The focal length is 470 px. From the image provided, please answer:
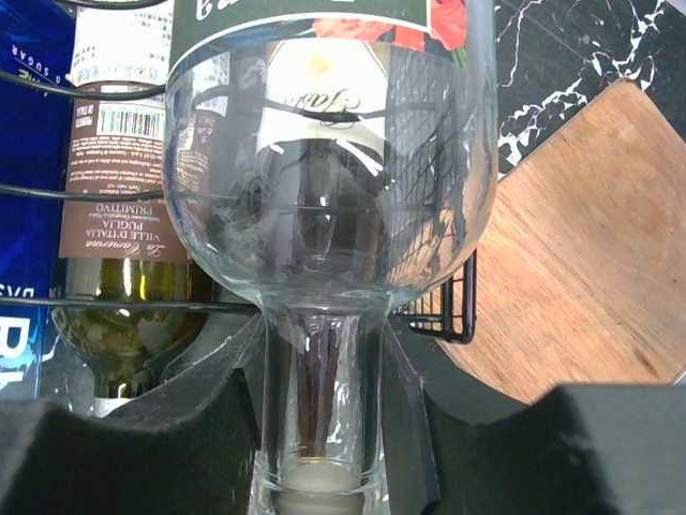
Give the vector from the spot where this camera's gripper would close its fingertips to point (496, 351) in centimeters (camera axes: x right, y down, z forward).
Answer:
(10.0, 3.7, 13.9)

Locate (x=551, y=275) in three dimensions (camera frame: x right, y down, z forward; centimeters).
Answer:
(13.3, 1.1, 29.8)

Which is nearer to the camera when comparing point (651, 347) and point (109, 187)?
point (109, 187)

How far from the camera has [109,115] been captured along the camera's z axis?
0.658 feet

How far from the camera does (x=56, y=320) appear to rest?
0.681 feet

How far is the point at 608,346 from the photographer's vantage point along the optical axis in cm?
29.8

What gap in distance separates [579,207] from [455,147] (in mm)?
238

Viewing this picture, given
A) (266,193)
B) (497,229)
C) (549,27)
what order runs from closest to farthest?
(266,193)
(497,229)
(549,27)

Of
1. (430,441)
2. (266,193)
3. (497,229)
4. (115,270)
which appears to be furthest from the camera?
(497,229)

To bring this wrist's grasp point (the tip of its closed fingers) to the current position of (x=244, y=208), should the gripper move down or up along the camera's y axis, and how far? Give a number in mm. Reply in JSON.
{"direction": "up", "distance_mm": 31}

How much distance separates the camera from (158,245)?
7.91 inches

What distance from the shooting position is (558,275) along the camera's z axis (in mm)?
299

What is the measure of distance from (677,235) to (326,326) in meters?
0.30

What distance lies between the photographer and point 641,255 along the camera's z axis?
0.31 meters

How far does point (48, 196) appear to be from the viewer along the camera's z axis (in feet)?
0.57

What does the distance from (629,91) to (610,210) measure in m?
0.09

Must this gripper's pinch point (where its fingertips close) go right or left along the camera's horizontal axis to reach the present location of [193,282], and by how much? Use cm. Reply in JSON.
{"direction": "left", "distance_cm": 6.5}

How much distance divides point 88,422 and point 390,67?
85 mm

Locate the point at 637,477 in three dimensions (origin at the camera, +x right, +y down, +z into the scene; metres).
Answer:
(0.019, 0.015, 0.031)

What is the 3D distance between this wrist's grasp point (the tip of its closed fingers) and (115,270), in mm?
105

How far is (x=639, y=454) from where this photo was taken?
0.03 m

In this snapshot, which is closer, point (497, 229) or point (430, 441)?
point (430, 441)

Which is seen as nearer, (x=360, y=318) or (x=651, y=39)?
(x=360, y=318)

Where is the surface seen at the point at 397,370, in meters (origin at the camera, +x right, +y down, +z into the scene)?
(0.011, 0.024, 0.098)

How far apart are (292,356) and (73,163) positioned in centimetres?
15.3

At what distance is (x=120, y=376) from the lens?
0.21 m

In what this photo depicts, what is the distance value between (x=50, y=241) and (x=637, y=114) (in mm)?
373
